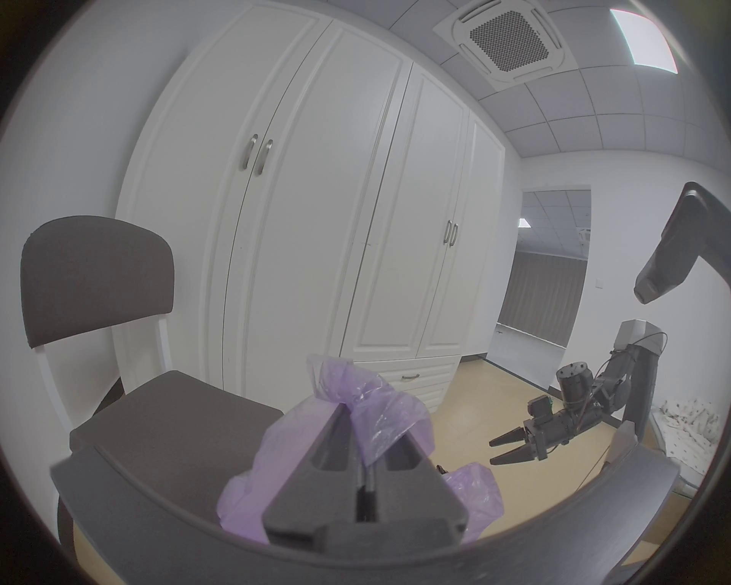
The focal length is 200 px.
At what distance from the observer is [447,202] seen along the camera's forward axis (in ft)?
2.58

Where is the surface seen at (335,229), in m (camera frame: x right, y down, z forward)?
(-0.093, -0.202, 0.598)

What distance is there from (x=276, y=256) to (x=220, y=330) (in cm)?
28.0

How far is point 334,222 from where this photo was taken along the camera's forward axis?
1.939 ft

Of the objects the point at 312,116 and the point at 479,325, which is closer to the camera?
the point at 312,116

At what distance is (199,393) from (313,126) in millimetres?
798

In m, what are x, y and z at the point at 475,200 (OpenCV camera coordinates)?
(0.558, -0.474, 0.867)

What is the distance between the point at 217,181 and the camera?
41.1 centimetres

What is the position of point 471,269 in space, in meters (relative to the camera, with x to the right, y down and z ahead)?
(0.558, -0.124, 0.960)

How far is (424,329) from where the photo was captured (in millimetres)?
890

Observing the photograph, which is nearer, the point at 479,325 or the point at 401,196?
the point at 401,196

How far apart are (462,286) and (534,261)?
218.69 inches

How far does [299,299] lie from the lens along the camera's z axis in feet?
1.96

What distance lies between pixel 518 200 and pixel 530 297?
3.49 meters

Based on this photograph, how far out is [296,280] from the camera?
22.81 inches

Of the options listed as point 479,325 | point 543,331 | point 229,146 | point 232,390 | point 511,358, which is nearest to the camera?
point 229,146

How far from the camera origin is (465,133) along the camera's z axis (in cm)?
75.2

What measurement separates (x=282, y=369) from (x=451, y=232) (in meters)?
0.89

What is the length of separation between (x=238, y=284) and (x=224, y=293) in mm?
51

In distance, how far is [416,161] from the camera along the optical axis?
0.67 m

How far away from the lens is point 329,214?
578 millimetres

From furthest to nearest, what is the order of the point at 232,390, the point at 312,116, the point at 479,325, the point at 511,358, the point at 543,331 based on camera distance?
the point at 543,331 → the point at 511,358 → the point at 479,325 → the point at 232,390 → the point at 312,116
